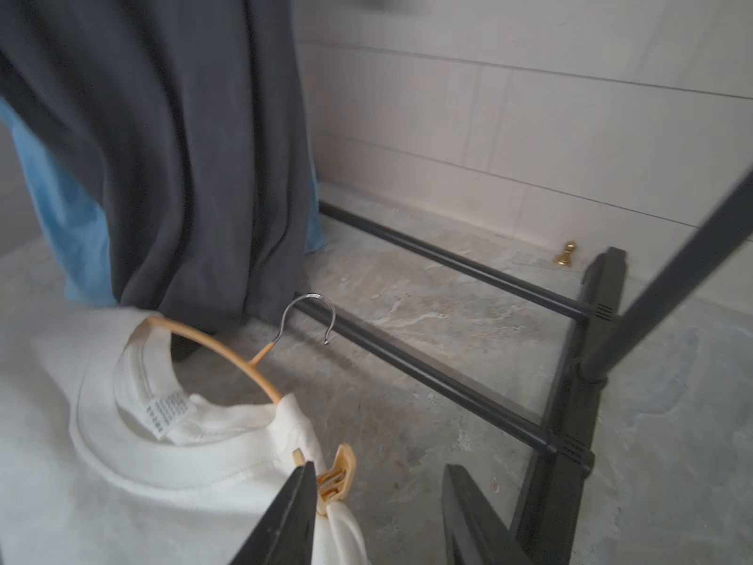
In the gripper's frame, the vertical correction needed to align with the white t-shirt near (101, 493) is 9.7 centimetres down.
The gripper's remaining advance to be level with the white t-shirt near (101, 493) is 6.0 centimetres.
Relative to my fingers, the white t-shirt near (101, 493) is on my left.
